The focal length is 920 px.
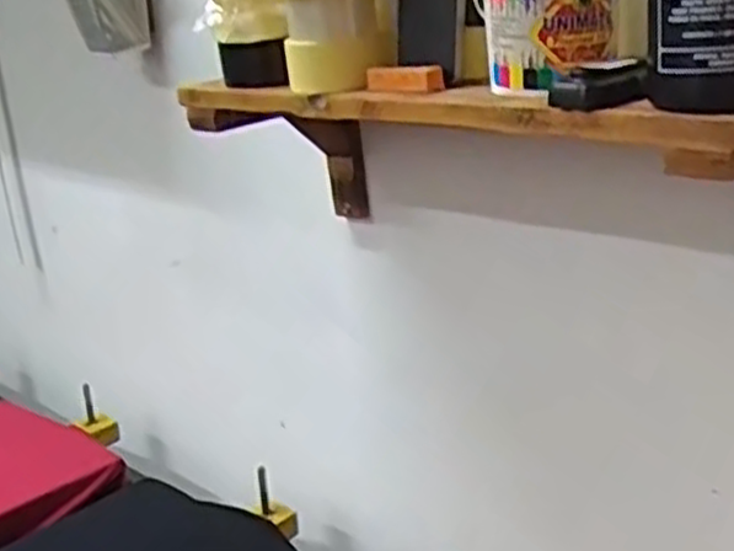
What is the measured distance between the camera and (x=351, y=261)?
1.37m

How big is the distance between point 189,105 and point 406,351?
0.55 meters

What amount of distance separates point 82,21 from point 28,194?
25.96 inches

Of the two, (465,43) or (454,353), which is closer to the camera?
(465,43)

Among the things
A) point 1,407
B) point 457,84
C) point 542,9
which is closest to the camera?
point 542,9

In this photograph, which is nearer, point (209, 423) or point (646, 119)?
point (646, 119)

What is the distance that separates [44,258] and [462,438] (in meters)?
1.12

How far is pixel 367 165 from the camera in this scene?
118.9cm

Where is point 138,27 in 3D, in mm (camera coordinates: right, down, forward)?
(-366, -397, 1496)

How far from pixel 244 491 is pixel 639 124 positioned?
1113 millimetres

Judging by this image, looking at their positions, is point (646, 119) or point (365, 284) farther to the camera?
point (365, 284)

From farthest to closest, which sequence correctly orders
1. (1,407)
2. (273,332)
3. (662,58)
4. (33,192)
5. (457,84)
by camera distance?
(33,192) > (1,407) > (273,332) > (457,84) > (662,58)

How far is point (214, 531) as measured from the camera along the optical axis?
1367 mm

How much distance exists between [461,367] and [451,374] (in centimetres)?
2.1

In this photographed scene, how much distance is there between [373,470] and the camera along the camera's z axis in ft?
4.84

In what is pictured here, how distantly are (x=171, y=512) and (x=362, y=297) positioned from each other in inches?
16.96

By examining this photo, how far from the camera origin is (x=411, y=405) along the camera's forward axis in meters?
1.44

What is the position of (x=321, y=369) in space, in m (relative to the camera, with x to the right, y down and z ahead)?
(-0.074, 0.153, 1.509)

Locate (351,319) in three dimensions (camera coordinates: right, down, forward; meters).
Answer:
(-0.025, 0.070, 1.470)

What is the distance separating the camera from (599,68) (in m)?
0.70

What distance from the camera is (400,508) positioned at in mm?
1454

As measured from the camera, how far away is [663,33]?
644 millimetres

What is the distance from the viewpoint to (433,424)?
1.43m
